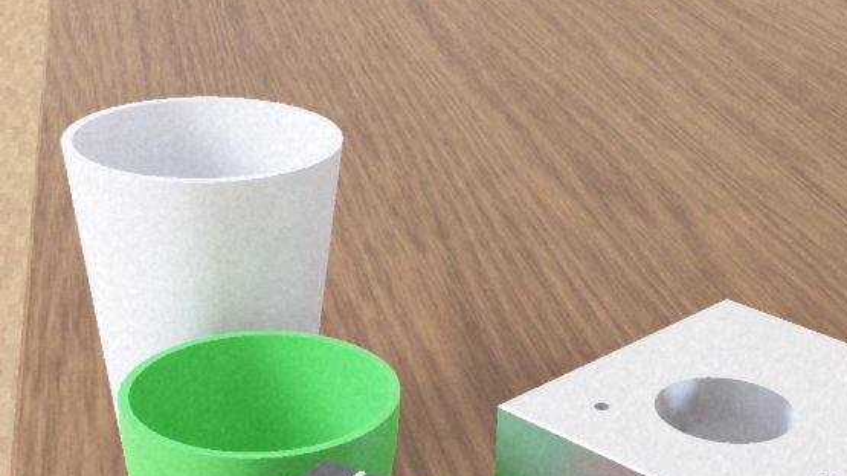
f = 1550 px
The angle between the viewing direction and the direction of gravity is 69 deg.
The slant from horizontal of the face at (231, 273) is 83 deg.
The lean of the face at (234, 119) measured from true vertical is 7 deg.
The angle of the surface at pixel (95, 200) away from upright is 7 deg.
